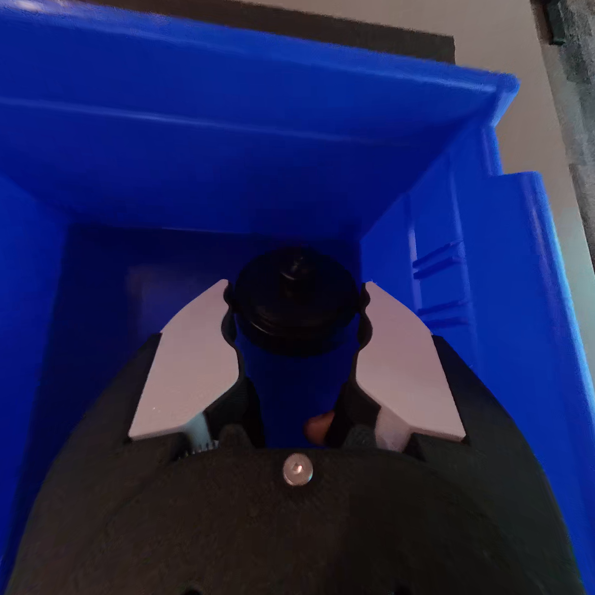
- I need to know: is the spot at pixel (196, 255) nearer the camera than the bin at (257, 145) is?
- No.
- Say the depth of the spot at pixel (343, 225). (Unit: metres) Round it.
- 0.16 metres.
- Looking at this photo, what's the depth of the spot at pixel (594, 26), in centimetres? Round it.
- 139 centimetres.
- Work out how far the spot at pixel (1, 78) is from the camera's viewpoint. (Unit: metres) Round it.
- 0.08 metres.
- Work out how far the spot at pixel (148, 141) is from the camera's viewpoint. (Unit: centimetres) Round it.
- 10 centimetres.
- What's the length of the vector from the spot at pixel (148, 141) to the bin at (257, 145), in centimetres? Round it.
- 4 centimetres.
